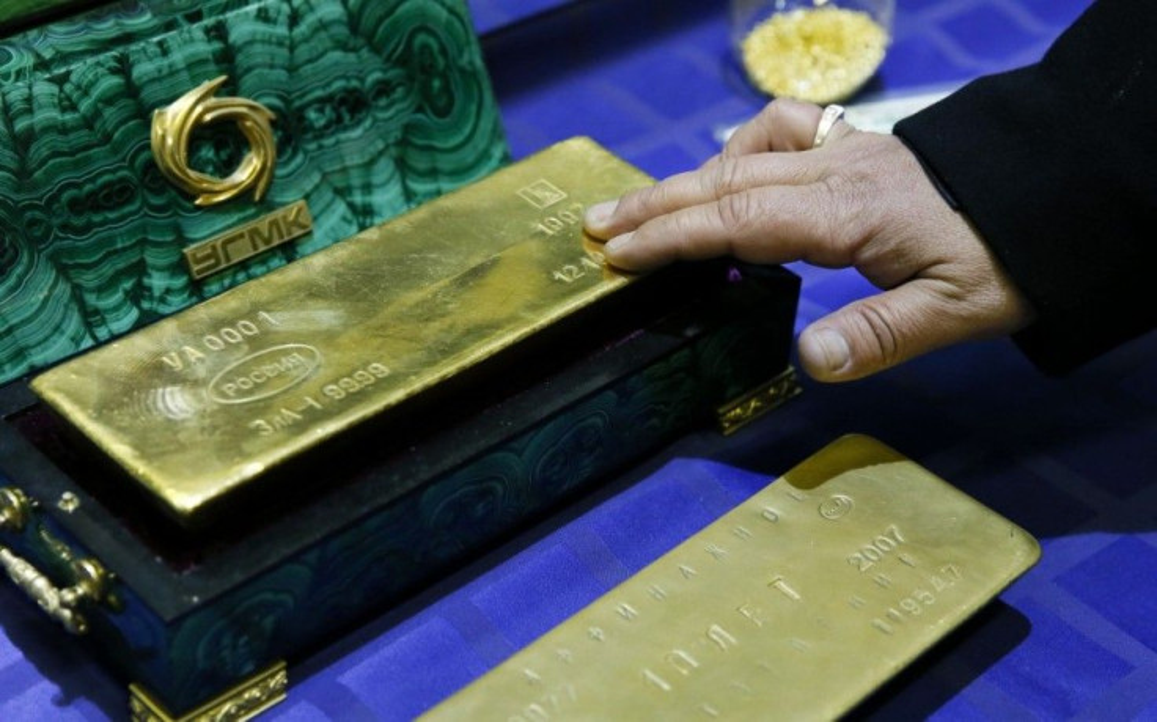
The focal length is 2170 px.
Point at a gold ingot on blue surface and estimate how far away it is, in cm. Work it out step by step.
Position in the image: (343, 332)
Endpoints: (98, 445), (650, 181)
Span in pixels = √((650 - 98)² + (445 - 181)²) = 612 px
True span ≈ 21.0 cm
Depth = focal length × true span / span in pixels = 2170 × 21.0 / 612 = 74.5 cm
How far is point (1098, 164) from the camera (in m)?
0.755
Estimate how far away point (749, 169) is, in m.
0.791
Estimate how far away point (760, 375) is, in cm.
82.2
